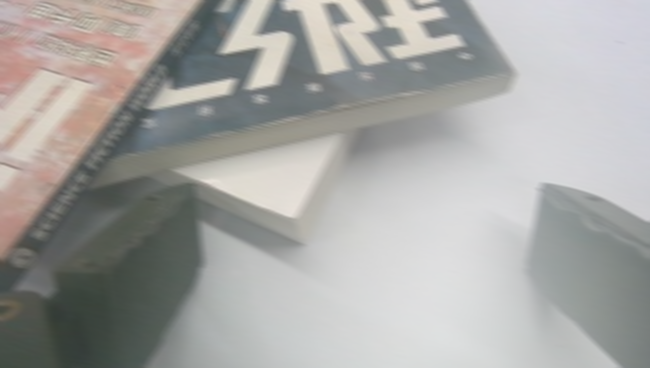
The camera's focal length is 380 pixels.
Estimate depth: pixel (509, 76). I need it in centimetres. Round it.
9 centimeters
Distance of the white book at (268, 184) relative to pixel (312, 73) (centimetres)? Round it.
3 centimeters
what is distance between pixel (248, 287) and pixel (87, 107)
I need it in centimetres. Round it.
6 centimeters
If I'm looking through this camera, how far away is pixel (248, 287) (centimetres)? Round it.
10 centimeters
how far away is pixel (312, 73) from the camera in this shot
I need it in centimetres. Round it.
9 centimeters
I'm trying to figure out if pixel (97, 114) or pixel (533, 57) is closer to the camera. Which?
Pixel (97, 114)
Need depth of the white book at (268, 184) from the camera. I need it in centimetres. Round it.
9 centimeters
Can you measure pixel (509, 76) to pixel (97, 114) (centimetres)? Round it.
10 centimeters
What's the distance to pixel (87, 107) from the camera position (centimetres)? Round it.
8 centimeters
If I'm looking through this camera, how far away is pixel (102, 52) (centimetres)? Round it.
9 centimeters
